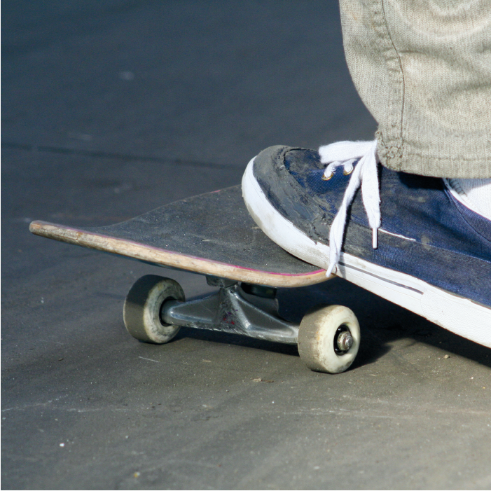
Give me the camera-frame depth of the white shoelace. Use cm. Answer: about 67.7 centimeters
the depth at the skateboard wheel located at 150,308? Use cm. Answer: about 73.4 centimeters
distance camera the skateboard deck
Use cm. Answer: about 70.8 centimeters
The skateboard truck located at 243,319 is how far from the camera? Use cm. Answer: about 71.0 centimeters
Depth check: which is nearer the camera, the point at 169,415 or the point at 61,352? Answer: the point at 169,415
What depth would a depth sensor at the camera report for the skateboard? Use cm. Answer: about 65.9 centimeters
